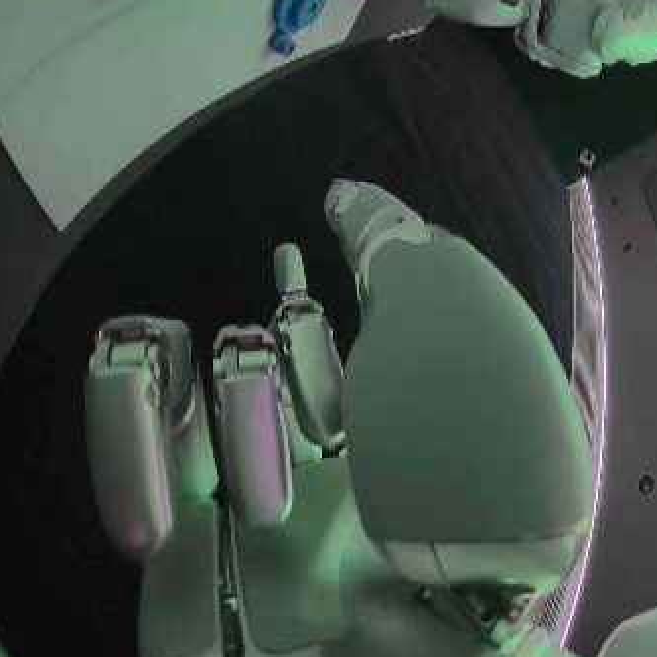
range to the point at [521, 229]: 1094 mm.
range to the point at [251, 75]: 218 mm.
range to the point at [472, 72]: 1253 mm.
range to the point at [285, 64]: 245 mm.
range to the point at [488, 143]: 1112 mm.
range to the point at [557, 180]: 1601 mm.
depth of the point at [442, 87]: 1024 mm.
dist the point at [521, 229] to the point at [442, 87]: 724 mm.
